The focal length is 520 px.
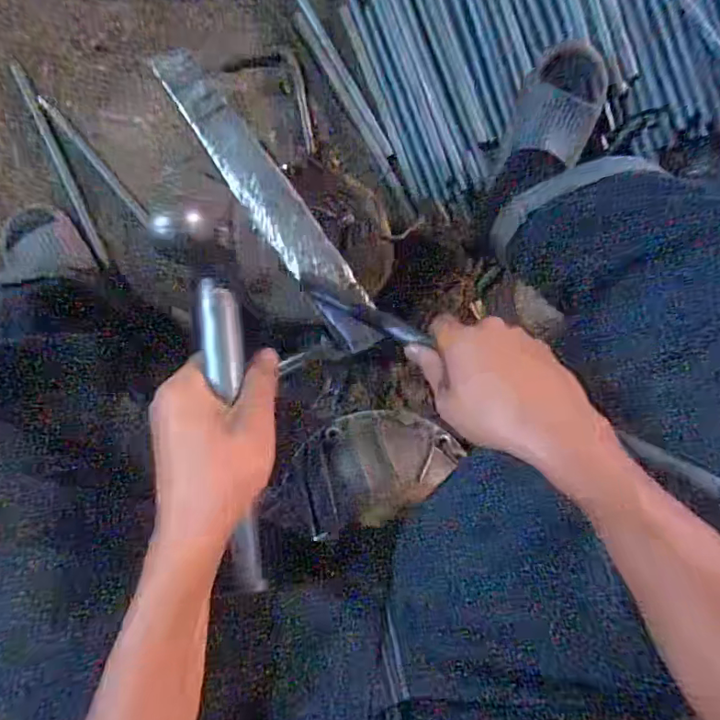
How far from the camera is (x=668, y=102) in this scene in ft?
2.333

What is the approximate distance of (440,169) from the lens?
769 millimetres

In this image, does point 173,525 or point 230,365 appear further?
point 230,365

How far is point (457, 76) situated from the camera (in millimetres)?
747

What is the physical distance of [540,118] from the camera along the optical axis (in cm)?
71.1

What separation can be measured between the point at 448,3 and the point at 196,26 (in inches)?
14.54

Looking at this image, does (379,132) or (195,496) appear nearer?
(195,496)

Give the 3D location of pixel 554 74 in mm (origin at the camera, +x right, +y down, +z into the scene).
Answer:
(263, -386, 699)

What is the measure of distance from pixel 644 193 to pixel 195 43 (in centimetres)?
66.1

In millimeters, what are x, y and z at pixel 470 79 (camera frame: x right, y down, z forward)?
(160, -405, 744)

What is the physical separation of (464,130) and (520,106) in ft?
0.266

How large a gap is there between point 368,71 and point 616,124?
363 mm

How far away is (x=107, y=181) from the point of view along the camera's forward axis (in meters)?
0.773

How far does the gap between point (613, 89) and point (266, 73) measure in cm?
49.0

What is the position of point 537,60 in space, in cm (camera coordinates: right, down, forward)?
(24.3, -41.1, 70.6)

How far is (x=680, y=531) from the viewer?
0.306 m

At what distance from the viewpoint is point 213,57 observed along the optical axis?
2.501 ft

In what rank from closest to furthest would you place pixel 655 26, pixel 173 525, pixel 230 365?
pixel 173 525 → pixel 230 365 → pixel 655 26

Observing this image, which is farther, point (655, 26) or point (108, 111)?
point (108, 111)

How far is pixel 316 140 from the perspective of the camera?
76.8cm

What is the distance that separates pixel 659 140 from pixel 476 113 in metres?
0.262

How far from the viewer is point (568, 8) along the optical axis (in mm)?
688

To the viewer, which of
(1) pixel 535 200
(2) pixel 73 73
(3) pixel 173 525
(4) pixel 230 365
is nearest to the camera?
(3) pixel 173 525
